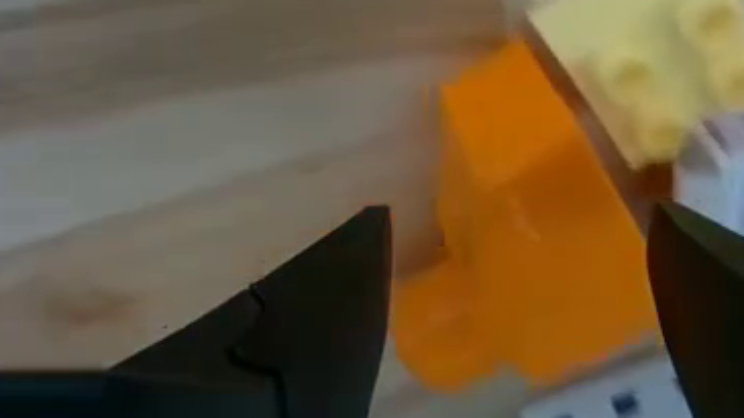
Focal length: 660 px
1. A tight bounding box around the yellow block near x=645, y=27 must grow to also include the orange plastic block near x=530, y=302. Which side edge has to be pushed outward, the left or right one?
[A] left
[B] right
A
2. Would the yellow block near x=645, y=27 be on the left or right hand side of a person looking over the camera's shoulder?
[A] left
[B] right
B
